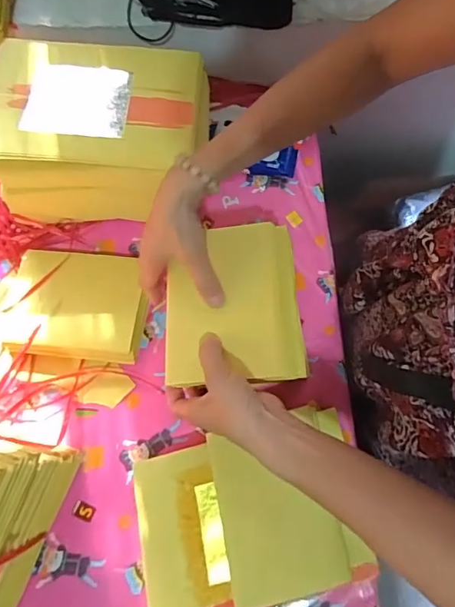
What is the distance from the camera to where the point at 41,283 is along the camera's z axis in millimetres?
605

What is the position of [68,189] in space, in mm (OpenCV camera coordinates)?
(-186, -138, 550)

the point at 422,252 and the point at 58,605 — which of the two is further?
the point at 58,605

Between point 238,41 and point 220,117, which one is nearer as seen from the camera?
point 238,41

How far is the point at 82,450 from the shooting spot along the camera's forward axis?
0.60 m

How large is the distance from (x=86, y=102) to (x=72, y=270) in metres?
0.21

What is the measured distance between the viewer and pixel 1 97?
503mm

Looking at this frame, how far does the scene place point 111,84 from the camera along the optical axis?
50.7 centimetres

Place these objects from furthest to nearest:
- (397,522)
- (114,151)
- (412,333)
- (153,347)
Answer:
(153,347) > (114,151) > (412,333) > (397,522)

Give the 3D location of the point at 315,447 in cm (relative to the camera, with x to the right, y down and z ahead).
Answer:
(7.1, 10.8, 39.1)

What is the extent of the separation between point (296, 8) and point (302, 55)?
74mm

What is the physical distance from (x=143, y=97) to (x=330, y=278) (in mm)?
331

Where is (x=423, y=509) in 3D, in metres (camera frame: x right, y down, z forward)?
(0.136, 0.137, 0.343)

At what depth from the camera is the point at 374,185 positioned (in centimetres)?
105.0

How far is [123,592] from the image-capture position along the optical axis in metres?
0.57

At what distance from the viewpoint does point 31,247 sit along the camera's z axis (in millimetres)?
638

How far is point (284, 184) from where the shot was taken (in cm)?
64.9

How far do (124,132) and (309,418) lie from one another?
373 mm

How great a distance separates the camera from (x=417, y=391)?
1.402ft

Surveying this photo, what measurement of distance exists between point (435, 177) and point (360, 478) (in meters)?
0.84

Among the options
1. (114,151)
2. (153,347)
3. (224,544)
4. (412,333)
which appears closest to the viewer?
(412,333)

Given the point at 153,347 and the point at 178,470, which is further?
the point at 153,347

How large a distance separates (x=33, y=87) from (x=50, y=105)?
0.103ft
